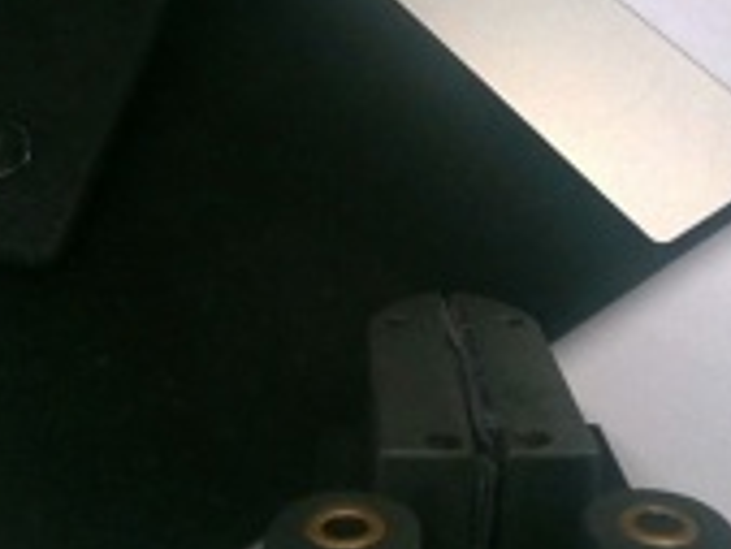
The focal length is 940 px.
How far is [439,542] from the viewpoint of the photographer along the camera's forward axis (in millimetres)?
72

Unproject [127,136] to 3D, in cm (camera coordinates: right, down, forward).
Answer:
(-3.1, -1.8, 12.4)

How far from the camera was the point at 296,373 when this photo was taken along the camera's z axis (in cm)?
9.8

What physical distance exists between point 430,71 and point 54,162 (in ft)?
0.188

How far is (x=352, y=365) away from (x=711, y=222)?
63 millimetres

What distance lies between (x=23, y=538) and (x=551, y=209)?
0.080m

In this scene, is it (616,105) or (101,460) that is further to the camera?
(616,105)

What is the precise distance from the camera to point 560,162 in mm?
136

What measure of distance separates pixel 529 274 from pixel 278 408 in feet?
0.138

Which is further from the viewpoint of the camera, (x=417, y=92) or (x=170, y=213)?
(x=417, y=92)

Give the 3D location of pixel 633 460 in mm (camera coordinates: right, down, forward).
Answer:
(32, 22, 113)

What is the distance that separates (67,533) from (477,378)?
0.137ft

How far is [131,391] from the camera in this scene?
9.7 cm

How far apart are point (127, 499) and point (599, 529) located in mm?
47

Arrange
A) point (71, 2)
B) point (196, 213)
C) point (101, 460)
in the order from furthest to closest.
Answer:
1. point (71, 2)
2. point (196, 213)
3. point (101, 460)

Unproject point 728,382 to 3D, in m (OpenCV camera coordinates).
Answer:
(0.047, 0.014, 0.120)

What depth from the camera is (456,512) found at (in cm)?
7.2

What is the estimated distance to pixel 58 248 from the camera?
11.8 cm

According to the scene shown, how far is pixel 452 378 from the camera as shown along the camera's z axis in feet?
0.273

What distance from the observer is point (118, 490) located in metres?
0.091

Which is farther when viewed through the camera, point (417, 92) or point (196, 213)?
point (417, 92)

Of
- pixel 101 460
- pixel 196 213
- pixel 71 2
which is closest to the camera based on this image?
pixel 101 460

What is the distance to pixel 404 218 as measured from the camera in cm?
11.7
